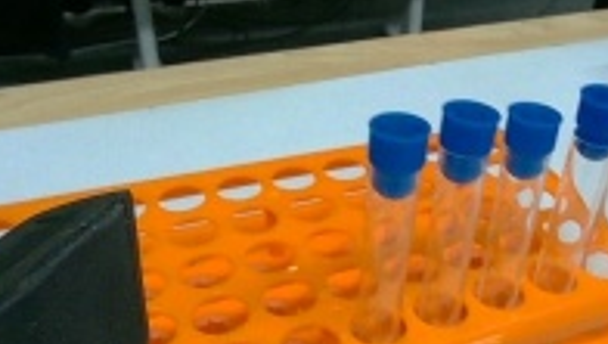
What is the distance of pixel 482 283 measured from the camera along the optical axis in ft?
0.729

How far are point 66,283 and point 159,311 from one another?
150 mm

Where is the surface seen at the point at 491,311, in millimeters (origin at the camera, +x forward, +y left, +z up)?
(217, -63, -47)

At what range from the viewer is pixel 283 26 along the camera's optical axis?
2.145 meters

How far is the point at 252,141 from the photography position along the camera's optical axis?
0.402 meters

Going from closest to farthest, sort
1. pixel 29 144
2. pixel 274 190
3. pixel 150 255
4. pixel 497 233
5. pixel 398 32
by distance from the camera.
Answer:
pixel 497 233, pixel 150 255, pixel 274 190, pixel 29 144, pixel 398 32

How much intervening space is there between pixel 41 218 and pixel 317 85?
1.258ft

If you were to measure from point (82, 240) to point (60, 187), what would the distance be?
0.300 m

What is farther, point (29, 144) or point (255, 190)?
point (29, 144)

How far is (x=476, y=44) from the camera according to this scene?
0.573m

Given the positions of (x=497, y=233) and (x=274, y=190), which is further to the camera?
(x=274, y=190)

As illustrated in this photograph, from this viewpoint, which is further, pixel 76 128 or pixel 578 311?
pixel 76 128

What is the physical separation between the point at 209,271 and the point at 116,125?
0.642 ft

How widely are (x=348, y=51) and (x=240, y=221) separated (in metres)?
0.322

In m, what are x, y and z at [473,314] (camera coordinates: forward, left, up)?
(0.216, -0.056, -0.047)

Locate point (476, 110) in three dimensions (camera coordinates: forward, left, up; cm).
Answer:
(18.4, -4.8, 1.7)

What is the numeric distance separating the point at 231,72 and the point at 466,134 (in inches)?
14.28

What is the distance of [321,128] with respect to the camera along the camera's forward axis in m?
0.414

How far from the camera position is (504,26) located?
60.9 centimetres

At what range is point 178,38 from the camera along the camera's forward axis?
204.4 centimetres

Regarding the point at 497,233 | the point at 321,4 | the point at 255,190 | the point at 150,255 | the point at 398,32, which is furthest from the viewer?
the point at 321,4

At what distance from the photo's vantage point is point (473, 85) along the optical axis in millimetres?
464

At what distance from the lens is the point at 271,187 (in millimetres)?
279
